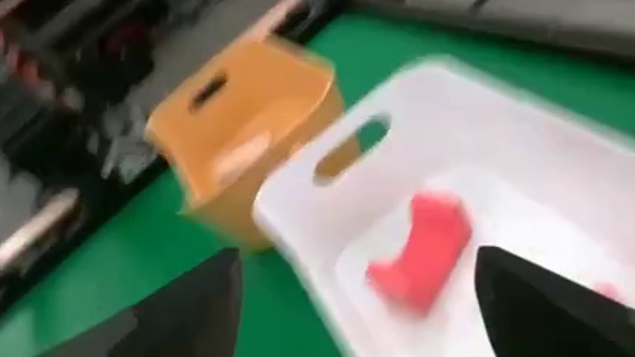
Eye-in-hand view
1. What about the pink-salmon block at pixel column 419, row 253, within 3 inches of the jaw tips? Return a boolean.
false
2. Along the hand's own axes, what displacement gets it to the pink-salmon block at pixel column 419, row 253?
right by 2.0 inches, then down by 2.9 inches, then forward by 5.6 inches
